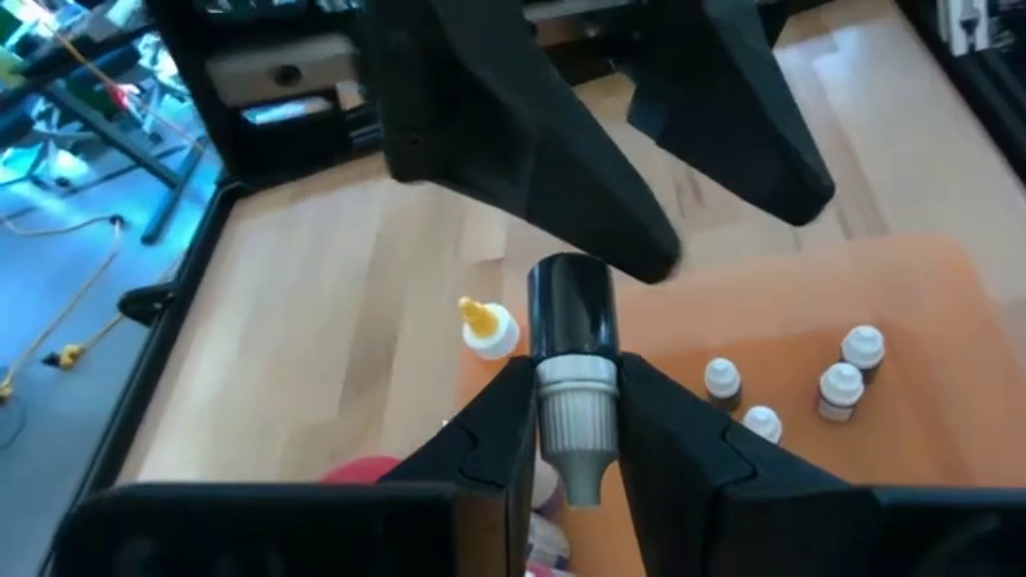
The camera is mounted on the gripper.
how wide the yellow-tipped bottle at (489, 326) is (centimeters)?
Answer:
2.9
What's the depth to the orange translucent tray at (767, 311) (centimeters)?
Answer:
32.1
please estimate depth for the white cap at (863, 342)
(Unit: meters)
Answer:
0.248
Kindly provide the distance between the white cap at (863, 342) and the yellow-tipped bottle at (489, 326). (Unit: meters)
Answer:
0.182
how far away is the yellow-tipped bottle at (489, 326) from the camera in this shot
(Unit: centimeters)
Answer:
26.7
